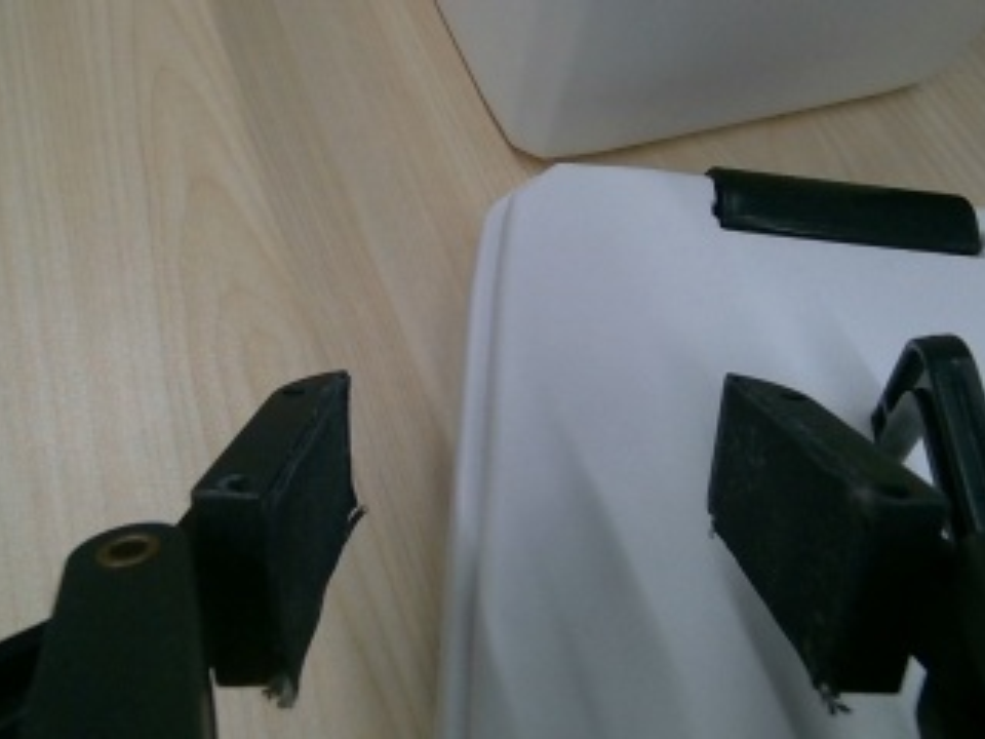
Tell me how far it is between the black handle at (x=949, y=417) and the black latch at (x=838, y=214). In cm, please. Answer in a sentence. The 3D distance between the black handle and the black latch comes to 9.5 cm.
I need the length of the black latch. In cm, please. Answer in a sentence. At full length, the black latch measures close to 6.7 cm.
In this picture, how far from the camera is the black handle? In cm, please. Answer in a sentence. The black handle lies at roughly 8.3 cm from the camera.
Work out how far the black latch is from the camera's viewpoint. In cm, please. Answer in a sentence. From the viewpoint of this photo, the black latch is 16.2 cm away.
